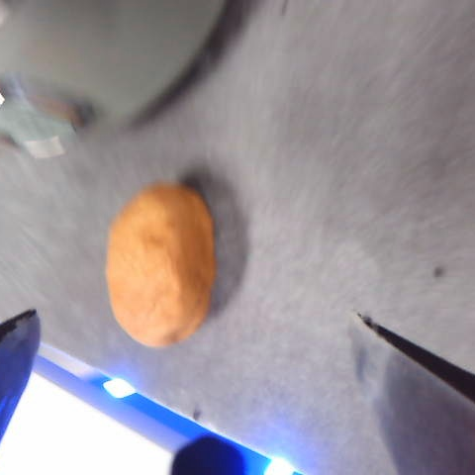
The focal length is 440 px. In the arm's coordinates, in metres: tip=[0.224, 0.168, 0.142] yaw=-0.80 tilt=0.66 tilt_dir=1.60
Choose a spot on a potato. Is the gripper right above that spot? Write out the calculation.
Potato: at (162, 261)
Where the gripper would land: (318, 296)
Offset right in the image ≈ -0.070 m
Offset up in the image ≈ 0.018 m
Image right, in the arm's axes = (cos(yaw), sin(yaw)) = (cos(-0.80), sin(-0.80)) = (0.697, -0.717)
Image up, in the arm's axes = (-sin(yaw), cos(yaw)) = (0.717, 0.697)
Move = offset right × image right + offset up × image up = -0.070 × (0.697, -0.717) + 0.018 × (0.717, 0.697) = (-0.036, 0.063) m
Goal = tip + move = (0.224, 0.168) + (-0.036, 0.063) = (0.188, 0.231) m
Distance to move = √((-0.036)² + 0.063²) = 0.073 m
Lined up (within 0.02 m)? 0.073 ≥ 0.02, so no
